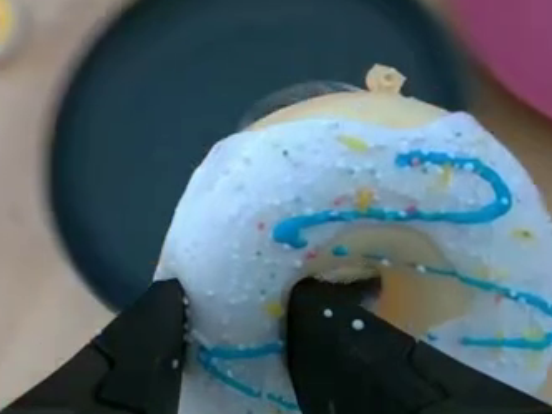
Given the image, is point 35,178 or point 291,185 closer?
point 291,185

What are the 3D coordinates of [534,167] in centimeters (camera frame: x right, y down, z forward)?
(10.4, -1.7, 24.2)

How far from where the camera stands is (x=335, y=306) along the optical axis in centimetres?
9.1

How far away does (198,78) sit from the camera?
0.274 meters

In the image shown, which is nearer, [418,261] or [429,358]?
[429,358]

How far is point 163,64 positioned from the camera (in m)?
0.277

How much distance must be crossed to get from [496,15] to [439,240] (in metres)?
0.182

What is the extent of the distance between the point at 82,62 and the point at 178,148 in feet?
0.234

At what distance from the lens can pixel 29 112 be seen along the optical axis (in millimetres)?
304

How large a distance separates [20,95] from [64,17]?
0.187 feet

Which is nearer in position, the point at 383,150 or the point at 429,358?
the point at 429,358

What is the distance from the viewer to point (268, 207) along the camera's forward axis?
0.095m

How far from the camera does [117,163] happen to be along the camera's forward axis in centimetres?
26.5

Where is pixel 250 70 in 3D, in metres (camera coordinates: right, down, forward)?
(-0.014, -0.069, 0.271)

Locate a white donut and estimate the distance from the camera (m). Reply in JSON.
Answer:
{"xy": [373, 251], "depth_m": 0.106}

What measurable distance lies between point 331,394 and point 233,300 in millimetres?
22

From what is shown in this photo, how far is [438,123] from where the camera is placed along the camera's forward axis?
0.105 m

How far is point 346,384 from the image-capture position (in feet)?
0.256
